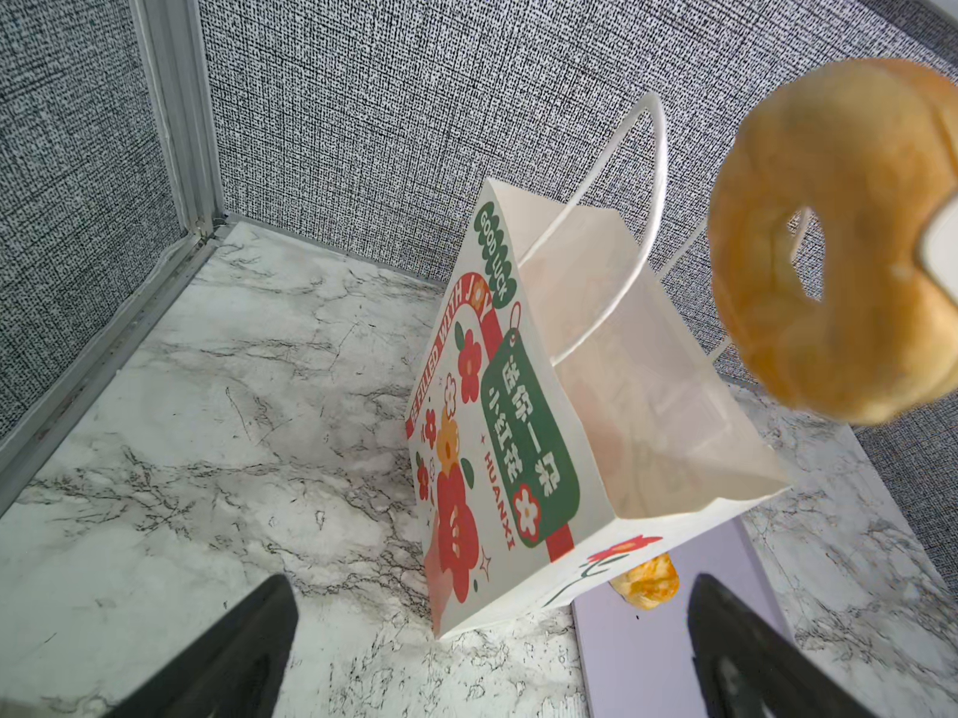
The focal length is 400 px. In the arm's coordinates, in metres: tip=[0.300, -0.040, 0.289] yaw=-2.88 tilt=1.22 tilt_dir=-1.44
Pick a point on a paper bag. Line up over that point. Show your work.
Paper bag: at (518, 436)
Spot straight below the gripper: (348, 696)
Offset right in the picture ≈ 0.040 m
Offset up in the picture ≈ 0.084 m
Picture right, in the arm's axes = (cos(yaw), sin(yaw)) = (cos(-2.88), sin(-2.88)) = (-0.966, -0.259)
Picture up, in the arm's axes = (-sin(yaw), cos(yaw)) = (0.259, -0.966)
Move = offset right · picture right + offset up · picture up = 0.040 · (-0.966, -0.259) + 0.084 · (0.259, -0.966) = (-0.017, -0.092) m
New position = tip + move = (0.300, -0.040) + (-0.017, -0.092) = (0.283, -0.132) m
Length of the move = √((-0.017)² + (-0.092)²) = 0.094 m
Lined up already (within 0.02 m)? 0.094 ≥ 0.02, so no
